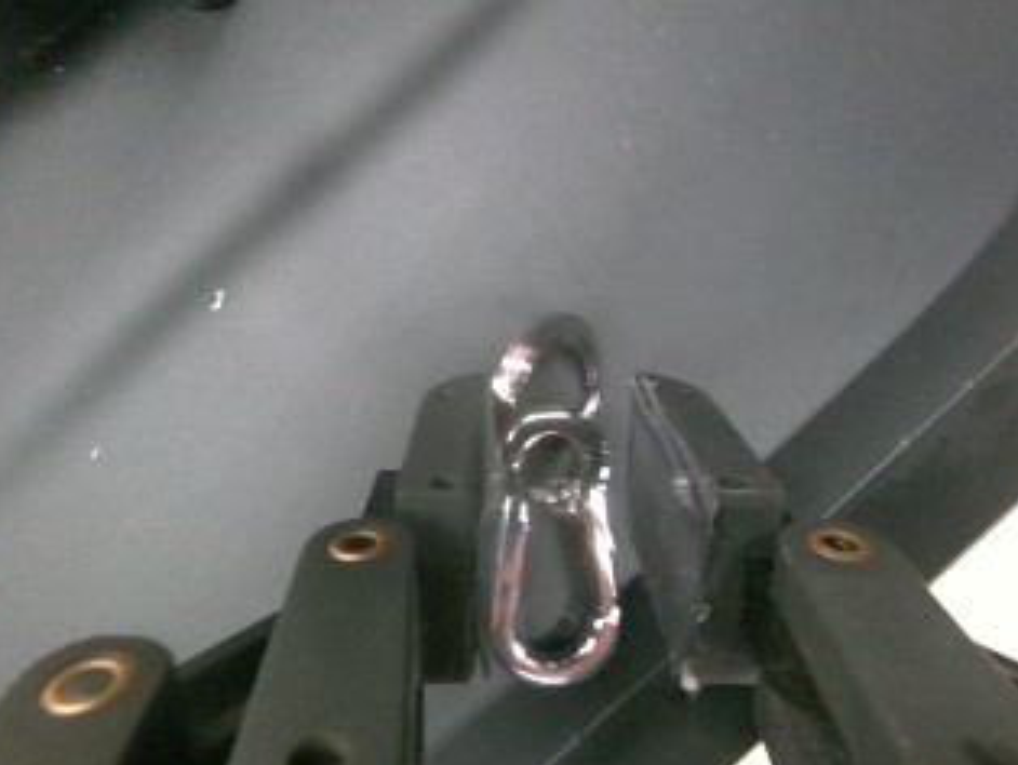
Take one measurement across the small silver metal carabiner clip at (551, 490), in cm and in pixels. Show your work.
Actual span ~ 5.9 cm
Edge pixels: (551, 319), (551, 685)
Apparent span = 685 - 319 = 366 px
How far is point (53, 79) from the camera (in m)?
0.115
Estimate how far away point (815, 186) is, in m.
0.126
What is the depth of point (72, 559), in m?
0.120
